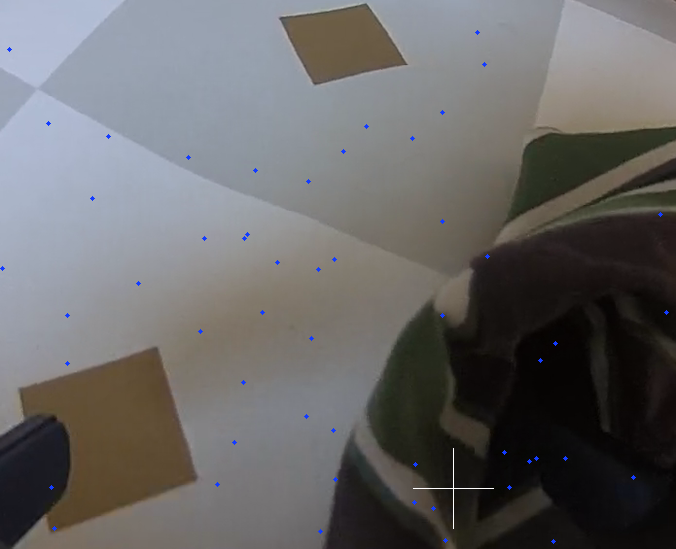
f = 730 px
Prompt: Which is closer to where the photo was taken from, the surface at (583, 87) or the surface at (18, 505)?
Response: the surface at (18, 505)

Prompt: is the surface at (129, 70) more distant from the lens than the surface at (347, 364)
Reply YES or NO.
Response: YES

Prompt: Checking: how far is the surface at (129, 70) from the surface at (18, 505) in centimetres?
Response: about 18.5cm

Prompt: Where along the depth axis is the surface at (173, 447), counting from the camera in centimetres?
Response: about 19.1cm

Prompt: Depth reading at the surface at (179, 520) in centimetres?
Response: about 18.1cm

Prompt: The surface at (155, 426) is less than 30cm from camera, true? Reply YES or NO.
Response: YES

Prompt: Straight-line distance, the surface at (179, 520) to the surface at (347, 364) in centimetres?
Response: about 6.7cm

